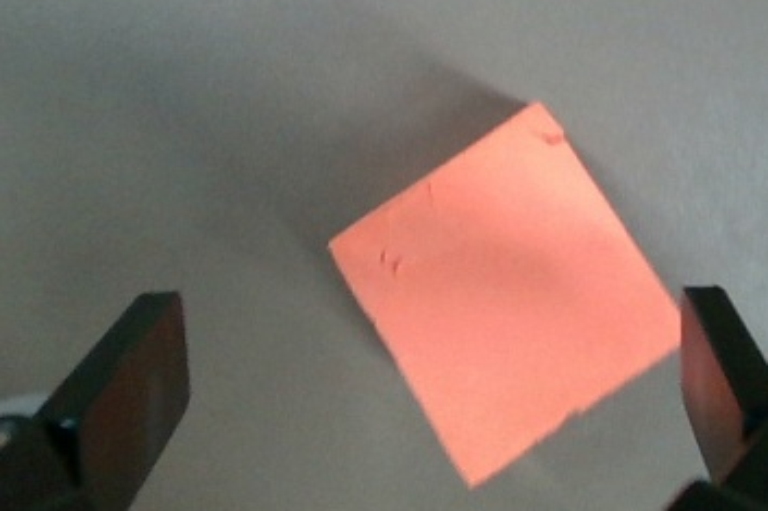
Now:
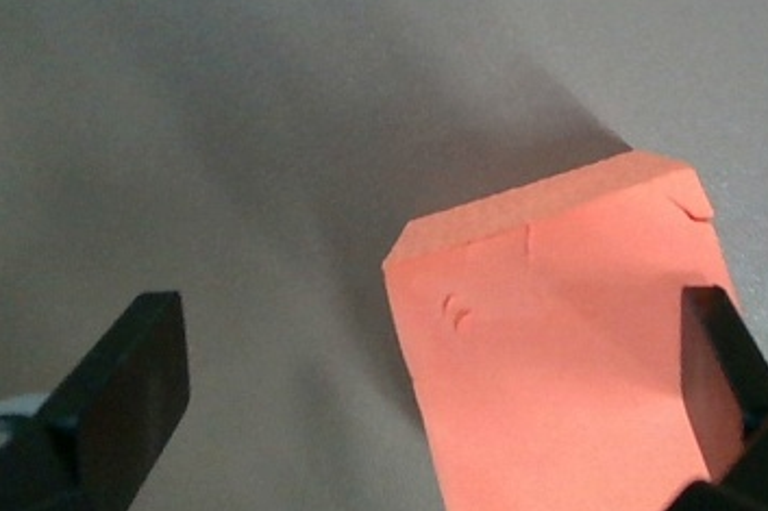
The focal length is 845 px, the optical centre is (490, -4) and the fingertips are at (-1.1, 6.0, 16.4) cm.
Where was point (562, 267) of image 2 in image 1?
[463, 206]
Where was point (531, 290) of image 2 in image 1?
[443, 230]
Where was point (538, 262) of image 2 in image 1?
[443, 207]
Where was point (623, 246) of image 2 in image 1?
[509, 179]
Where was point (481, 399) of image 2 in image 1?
[428, 321]
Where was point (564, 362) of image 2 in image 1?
[483, 276]
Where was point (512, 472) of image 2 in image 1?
[467, 369]
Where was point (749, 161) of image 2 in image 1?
[629, 87]
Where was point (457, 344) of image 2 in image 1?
[399, 286]
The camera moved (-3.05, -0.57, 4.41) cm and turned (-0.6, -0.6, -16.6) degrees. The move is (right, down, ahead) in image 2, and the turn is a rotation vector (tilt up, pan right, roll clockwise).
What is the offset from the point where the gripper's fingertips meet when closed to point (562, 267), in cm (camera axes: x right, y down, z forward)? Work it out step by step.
In image 1: (463, 206)
Lens distortion: small
Without the rotation = (463, 206) rotated by (0.6, 0.6, 16.6) degrees = (414, 181)
Shift in x = 414 - 562 = -148 px
Pixels from centre = 414 - 490 = -76 px
Depth = (focal length × move right - pixels from centre × move ahead) / shift = (845 × (-3.05) - (-76) × 4.41) / (-148) = (-2577.25 - (-335.16)) / (-148) = -2242.09 / (-148) = 15.1 cm
Right of the camera = (x - centre x) × depth / focal length = (562 - 490) × 15.1 / 845 = 1.3 cm
Down from the camera = (y - centre y) × depth / focal length = (267 - (-4)) × 15.1 / 845 = 4.8 cm
Offset = (right, down, depth) - fingertips = (1.3, 4.8, 15.1) - (-1.1, 6.0, 16.4) = (2.4, -1.2, -1.3) cm
Between the fingers? maybe
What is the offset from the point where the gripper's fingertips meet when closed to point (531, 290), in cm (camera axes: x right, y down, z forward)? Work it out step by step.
In image 1: (443, 230)
Lens distortion: small
Without the rotation = (443, 230) rotated by (0.6, 0.6, 16.6) degrees = (388, 199)
Shift in x = 388 - 531 = -143 px
Pixels from centre = 388 - 490 = -102 px
Depth = (focal length × move right - pixels from centre × move ahead) / shift = (845 × (-3.05) - (-102) × 4.41) / (-143) = (-2577.25 - (-449.82)) / (-143) = -2127.43 / (-143) = 14.9 cm
Right of the camera = (x - centre x) × depth / focal length = (531 - 490) × 14.9 / 845 = 0.7 cm
Down from the camera = (y - centre y) × depth / focal length = (290 - (-4)) × 14.9 / 845 = 5.2 cm
Offset = (right, down, depth) - fingertips = (0.7, 5.2, 14.9) - (-1.1, 6.0, 16.4) = (1.8, -0.8, -1.5) cm
Between the fingers? yes
